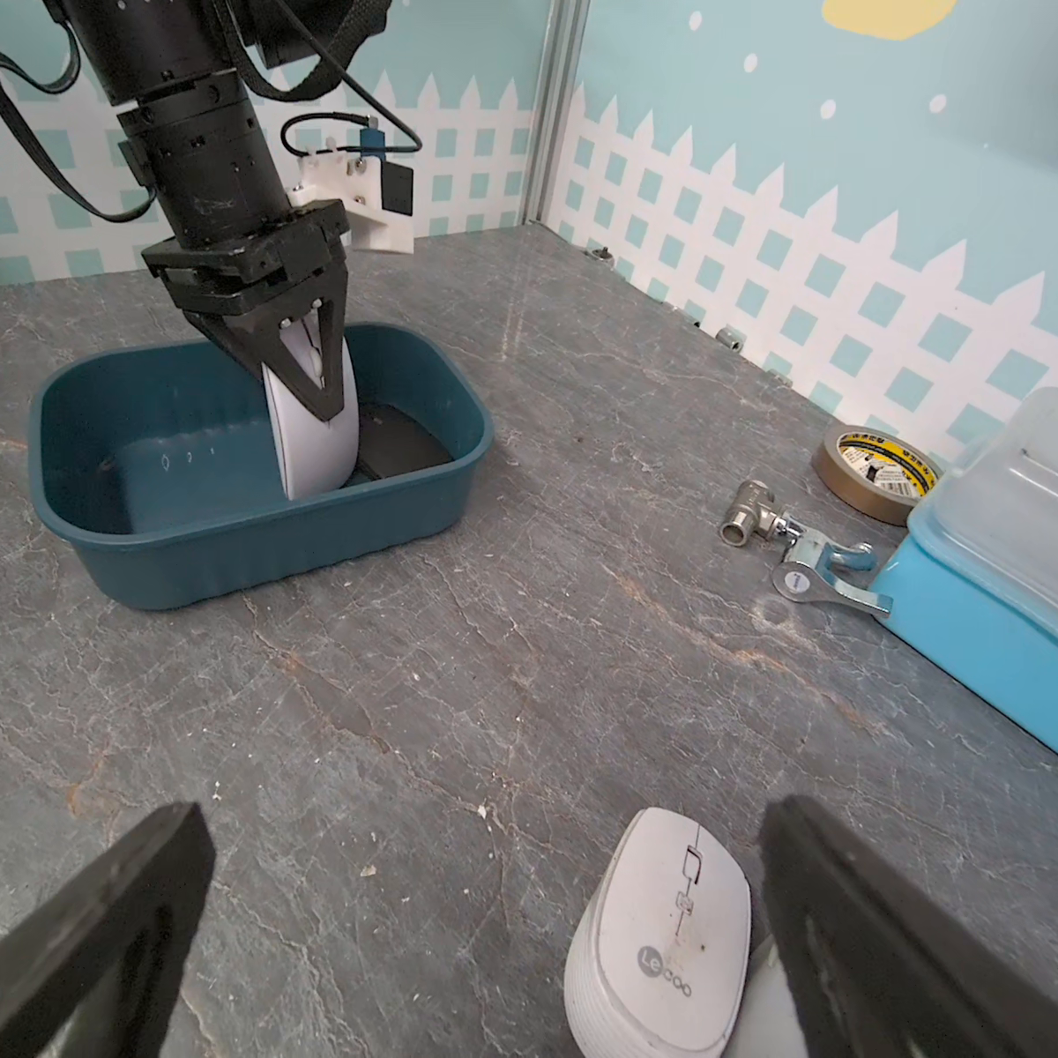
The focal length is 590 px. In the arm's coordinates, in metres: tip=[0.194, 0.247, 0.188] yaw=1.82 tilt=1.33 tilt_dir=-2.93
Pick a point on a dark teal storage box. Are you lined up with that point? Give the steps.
Dark teal storage box: pixel (153, 468)
Going straight down, the gripper lands: below the image
Gap right in the image ≈ -0.202 m
Gap up in the image ≈ 0.276 m
Image right, in the arm's axes = (cos(yaw), sin(yaw)) = (cos(1.82), sin(1.82)) = (-0.247, 0.969)
Image up, in the arm's axes = (-sin(yaw), cos(yaw)) = (-0.969, -0.247)
Move = gap right * image right + gap up * image up = -0.202 * (-0.247, 0.969) + 0.276 * (-0.969, -0.247) = (-0.218, -0.264) m
New position = tip + move = (0.194, 0.247) + (-0.218, -0.264) = (-0.024, -0.017) m
Distance to move = sqrt((-0.218)^2 + (-0.264)^2) = 0.342 m
Lined up (within 0.02 m)? 0.342 >= 0.02, so no
